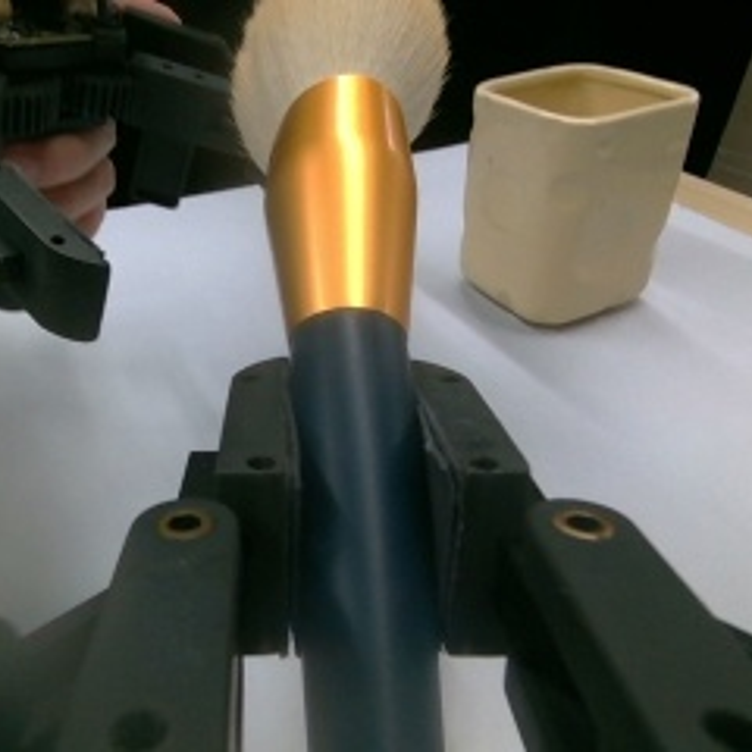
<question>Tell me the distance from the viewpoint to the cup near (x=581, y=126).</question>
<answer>28.8 cm from the camera.</answer>
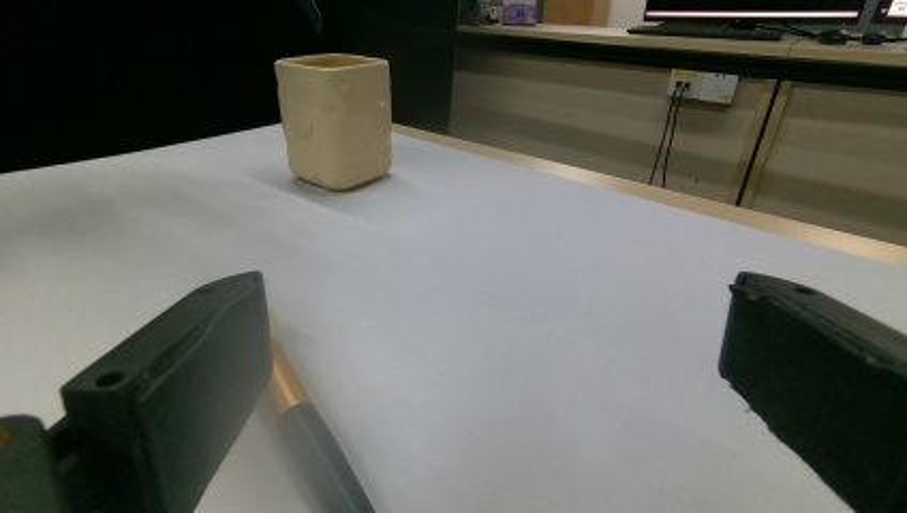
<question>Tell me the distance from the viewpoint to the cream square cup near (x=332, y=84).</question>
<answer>37.9 cm from the camera.</answer>
